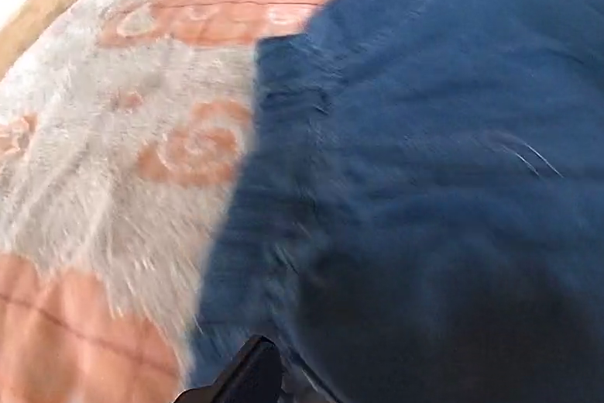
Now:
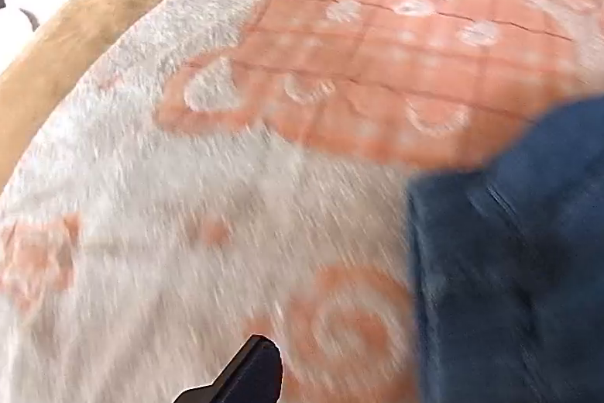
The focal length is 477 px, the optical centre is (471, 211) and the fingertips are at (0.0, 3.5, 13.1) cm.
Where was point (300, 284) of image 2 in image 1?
[181, 118]
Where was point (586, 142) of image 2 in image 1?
[381, 4]
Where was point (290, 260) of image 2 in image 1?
[176, 106]
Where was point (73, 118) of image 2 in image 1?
[35, 56]
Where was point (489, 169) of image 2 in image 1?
[308, 29]
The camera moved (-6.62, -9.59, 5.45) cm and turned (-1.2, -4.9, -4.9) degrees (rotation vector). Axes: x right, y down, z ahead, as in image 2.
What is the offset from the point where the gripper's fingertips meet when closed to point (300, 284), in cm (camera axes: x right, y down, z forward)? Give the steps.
In image 1: (181, 118)
Lens distortion: too large to triangulate
Depth ≈ 17.5 cm
Right of the camera ≈ -6.7 cm
Down from the camera ≈ 2.8 cm
Offset = (right, down, depth) - fingertips = (-6.7, 2.8, 17.5) - (0.0, 3.5, 13.1) = (-6.7, -0.7, 4.4) cm
Would the fingertips close on that exact spot? no
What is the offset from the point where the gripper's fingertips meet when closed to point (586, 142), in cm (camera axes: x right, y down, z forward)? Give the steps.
In image 1: (381, 4)
Lens distortion: too large to triangulate
Depth ≈ 19.3 cm
Right of the camera ≈ 4.8 cm
Down from the camera ≈ -2.9 cm
Offset = (right, down, depth) - fingertips = (4.8, -2.9, 19.3) - (0.0, 3.5, 13.1) = (4.8, -6.4, 6.2) cm
Would the fingertips close on that exact spot? no
